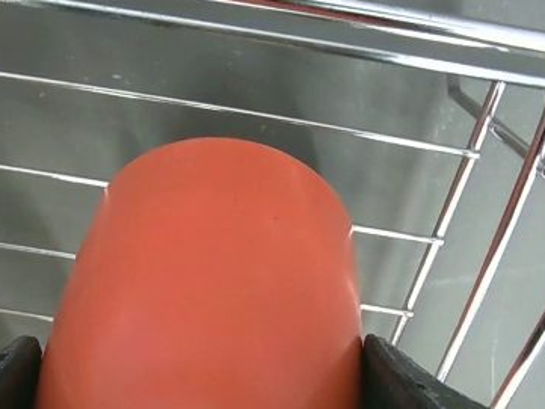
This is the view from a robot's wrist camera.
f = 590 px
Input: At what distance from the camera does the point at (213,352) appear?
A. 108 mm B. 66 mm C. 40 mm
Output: A
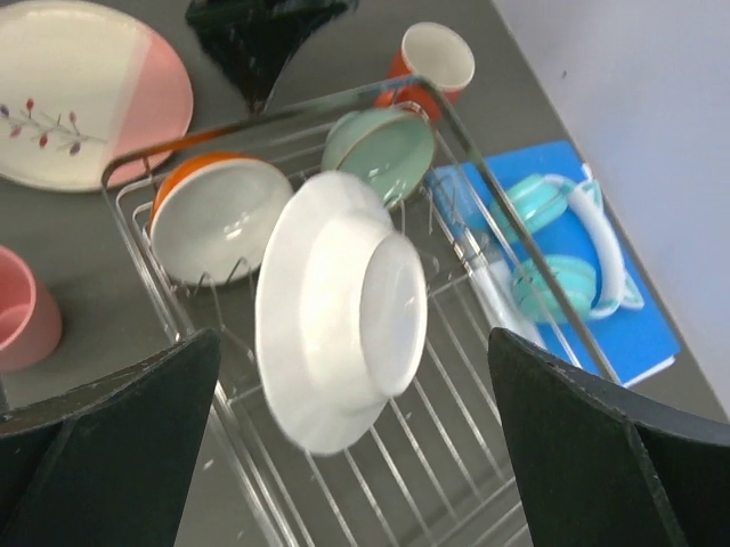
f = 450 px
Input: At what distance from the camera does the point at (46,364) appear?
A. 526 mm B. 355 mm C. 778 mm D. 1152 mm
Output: B
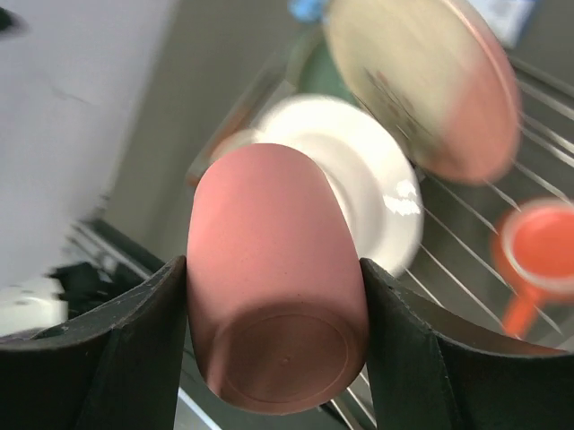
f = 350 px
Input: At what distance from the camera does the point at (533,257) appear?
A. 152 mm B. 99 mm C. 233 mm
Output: C
